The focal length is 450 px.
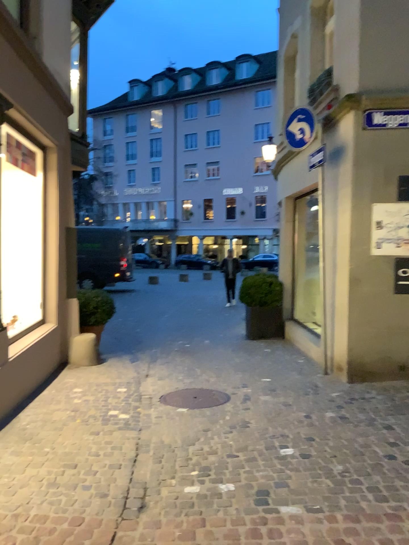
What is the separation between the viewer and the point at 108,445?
3387 millimetres

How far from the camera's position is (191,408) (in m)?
4.22

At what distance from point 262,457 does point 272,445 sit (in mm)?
234

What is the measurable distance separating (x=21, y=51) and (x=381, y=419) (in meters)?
4.44

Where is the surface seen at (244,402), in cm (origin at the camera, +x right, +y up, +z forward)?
(40, -131, 435)

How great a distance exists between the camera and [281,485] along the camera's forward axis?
2.70 m

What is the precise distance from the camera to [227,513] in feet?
7.98

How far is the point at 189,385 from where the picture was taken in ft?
16.3

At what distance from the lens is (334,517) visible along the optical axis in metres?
2.36

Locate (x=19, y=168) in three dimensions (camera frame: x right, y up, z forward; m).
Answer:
(-1.90, 1.01, 4.64)

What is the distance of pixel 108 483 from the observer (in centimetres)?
278

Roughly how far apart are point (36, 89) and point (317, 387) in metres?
4.24

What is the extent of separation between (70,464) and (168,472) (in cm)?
68

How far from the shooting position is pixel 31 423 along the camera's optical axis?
12.4 feet

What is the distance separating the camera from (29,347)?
453cm

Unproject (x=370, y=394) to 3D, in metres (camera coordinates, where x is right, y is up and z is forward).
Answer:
(1.66, -1.27, 4.48)
